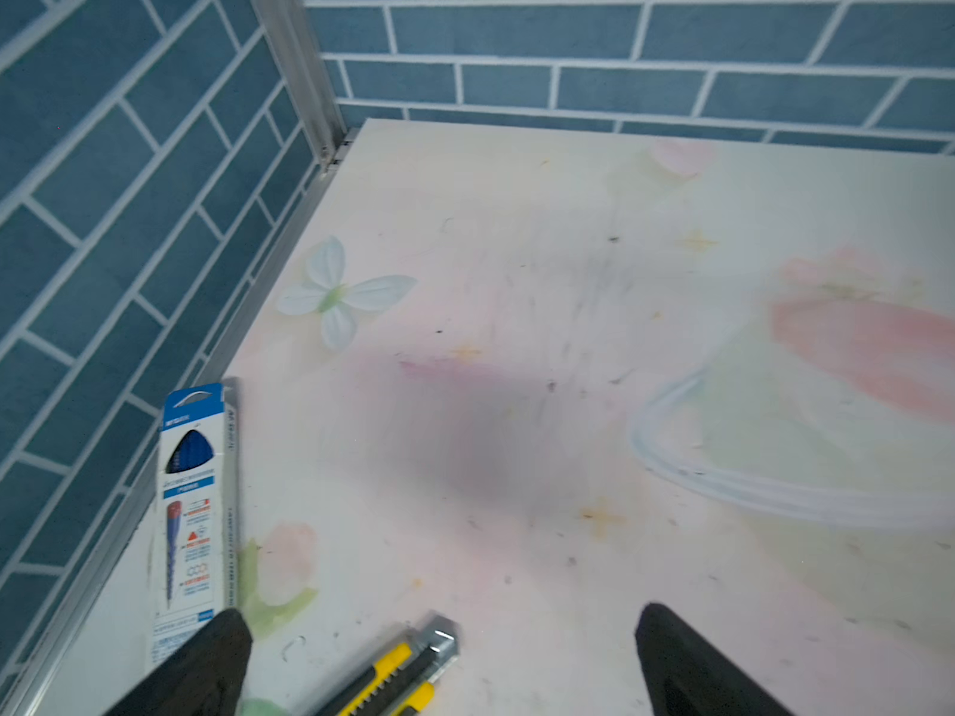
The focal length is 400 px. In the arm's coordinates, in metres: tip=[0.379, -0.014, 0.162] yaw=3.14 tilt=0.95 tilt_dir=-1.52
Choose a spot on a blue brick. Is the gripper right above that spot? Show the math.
Blue brick: at (539, 31)
Where the gripper would land: (461, 608)
Error right in the image: about 0.080 m
Error up in the image: about 0.413 m
Image right, in the arm's axes = (cos(yaw), sin(yaw)) = (cos(3.14), sin(3.14)) = (-1.000, 0.002)
Image up, in the arm's axes = (-sin(yaw), cos(yaw)) = (-0.002, -1.000)
Move = error right * image right + error up * image up = 0.080 * (-1.000, 0.002) + 0.413 * (-0.002, -1.000) = (-0.081, -0.413) m
Goal = tip + move = (0.379, -0.014) + (-0.081, -0.413) = (0.298, -0.427) m
Length of the move = sqrt((-0.081)^2 + (-0.413)^2) = 0.421 m
Lined up (within 0.02 m)? 0.421 >= 0.02, so no
